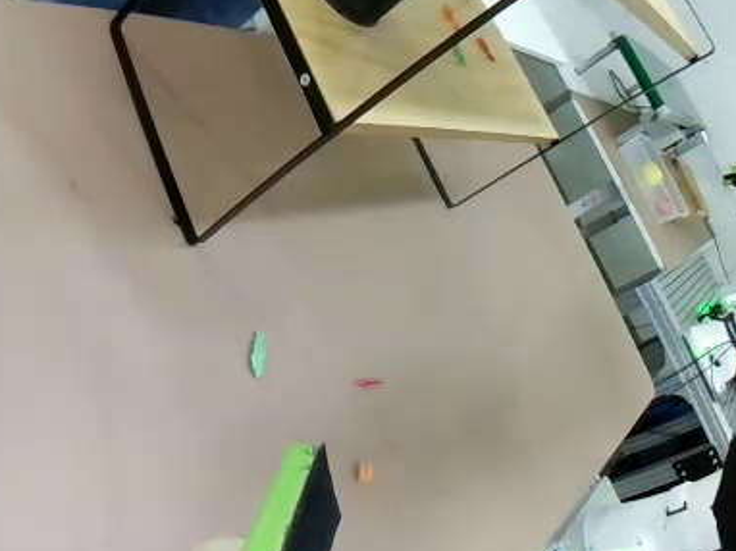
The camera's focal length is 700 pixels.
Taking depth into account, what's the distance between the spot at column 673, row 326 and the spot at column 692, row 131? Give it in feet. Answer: About 4.5 feet
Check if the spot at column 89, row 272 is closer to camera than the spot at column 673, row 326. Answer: Yes
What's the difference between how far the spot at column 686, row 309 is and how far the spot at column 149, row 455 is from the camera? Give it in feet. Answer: About 5.4 feet
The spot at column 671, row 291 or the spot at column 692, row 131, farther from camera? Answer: The spot at column 692, row 131
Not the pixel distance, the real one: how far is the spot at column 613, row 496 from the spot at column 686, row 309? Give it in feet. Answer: About 3.9 feet
